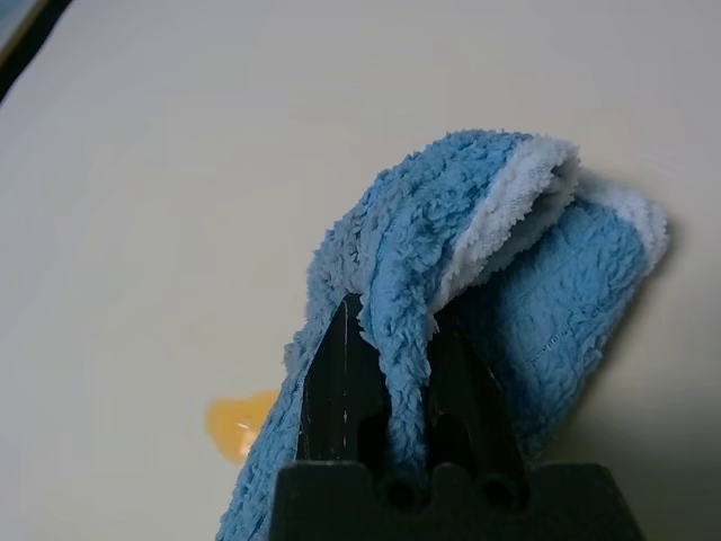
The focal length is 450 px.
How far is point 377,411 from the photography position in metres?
0.080

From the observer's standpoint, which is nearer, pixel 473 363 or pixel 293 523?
pixel 293 523

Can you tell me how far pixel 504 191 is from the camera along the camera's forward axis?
102 mm

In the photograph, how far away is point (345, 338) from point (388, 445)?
0.024 meters

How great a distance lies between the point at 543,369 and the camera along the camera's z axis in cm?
11.2

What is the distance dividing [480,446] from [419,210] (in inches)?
2.07

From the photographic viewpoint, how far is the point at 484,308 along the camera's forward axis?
4.69 inches

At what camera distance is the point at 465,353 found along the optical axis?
9.2 centimetres

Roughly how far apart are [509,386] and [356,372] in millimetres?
47

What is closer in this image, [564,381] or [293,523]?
[293,523]

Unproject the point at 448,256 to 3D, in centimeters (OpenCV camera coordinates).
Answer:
(2.2, -0.3, 10.3)

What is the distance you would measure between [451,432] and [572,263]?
61mm

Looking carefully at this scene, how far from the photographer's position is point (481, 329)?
0.118m

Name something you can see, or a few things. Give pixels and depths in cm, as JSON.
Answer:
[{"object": "rag", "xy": [403, 271], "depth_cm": 9.8}]

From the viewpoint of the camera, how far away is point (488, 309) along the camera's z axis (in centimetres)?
11.9

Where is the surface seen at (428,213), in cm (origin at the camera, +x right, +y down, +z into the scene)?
(1.7, -1.3, 10.3)

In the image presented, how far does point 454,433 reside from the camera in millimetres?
79
